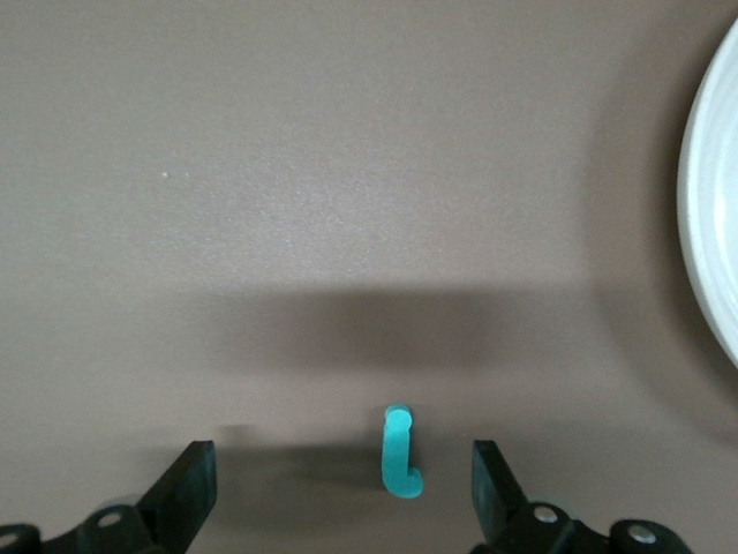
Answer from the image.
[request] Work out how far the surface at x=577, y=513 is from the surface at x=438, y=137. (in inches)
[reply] Approximately 6.1 inches
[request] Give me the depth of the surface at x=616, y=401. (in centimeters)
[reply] Approximately 17.4 centimeters
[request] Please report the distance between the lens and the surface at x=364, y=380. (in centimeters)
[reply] Approximately 17.1 centimeters
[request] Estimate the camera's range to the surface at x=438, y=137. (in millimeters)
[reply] Approximately 168 millimeters
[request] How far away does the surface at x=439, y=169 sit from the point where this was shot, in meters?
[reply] Approximately 0.168 meters
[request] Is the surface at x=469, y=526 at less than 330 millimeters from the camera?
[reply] Yes
